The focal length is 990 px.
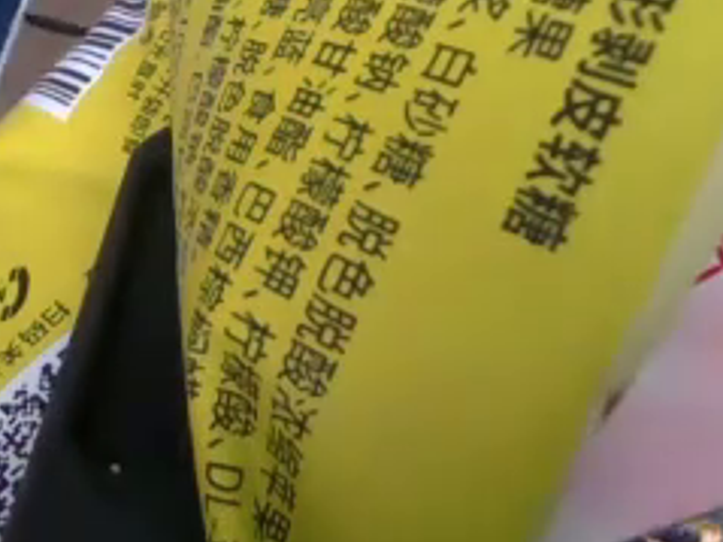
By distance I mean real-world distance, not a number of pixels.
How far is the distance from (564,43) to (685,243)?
0.045ft

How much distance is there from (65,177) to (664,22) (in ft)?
0.262

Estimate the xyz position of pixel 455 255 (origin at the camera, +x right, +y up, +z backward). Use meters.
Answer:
(0.006, 0.001, -0.065)

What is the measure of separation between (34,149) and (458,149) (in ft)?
0.250

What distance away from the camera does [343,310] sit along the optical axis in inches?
2.70

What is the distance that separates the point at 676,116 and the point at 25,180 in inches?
3.40

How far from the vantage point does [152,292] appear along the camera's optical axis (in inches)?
3.53

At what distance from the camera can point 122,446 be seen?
0.080 m

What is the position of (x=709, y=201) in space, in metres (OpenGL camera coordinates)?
(0.019, 0.004, -0.059)

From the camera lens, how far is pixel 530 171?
63mm

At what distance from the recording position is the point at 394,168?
6.7 cm

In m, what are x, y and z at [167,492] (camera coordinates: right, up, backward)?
(-0.015, -0.017, -0.077)

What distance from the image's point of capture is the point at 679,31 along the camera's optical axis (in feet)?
0.194

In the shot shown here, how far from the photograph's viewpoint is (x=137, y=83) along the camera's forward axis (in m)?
0.121

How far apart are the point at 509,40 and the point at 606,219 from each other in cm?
1.3

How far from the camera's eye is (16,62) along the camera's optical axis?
39.9 cm

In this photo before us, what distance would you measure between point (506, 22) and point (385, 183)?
1.3 cm

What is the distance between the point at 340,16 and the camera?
0.240ft
